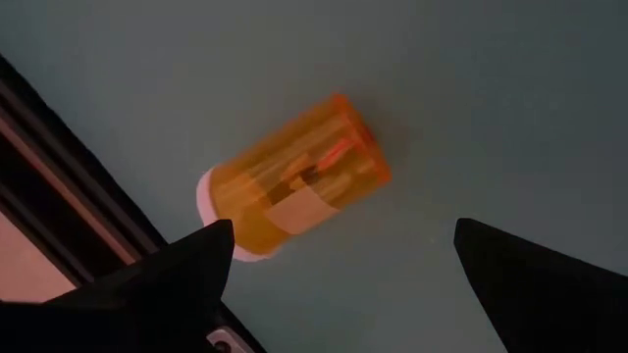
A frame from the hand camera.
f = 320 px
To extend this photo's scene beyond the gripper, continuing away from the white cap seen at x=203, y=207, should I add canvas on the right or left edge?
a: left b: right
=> b
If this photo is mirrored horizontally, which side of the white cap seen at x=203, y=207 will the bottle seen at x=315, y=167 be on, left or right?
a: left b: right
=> a
